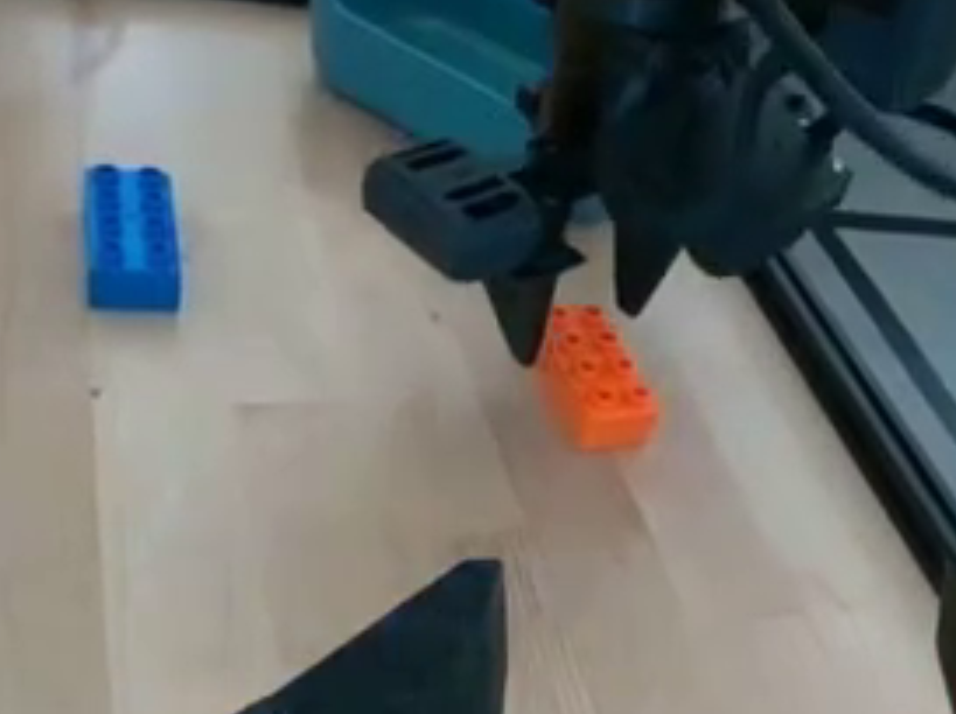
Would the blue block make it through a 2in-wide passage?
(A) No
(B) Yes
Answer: (B)
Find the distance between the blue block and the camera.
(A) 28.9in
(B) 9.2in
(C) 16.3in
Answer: (C)
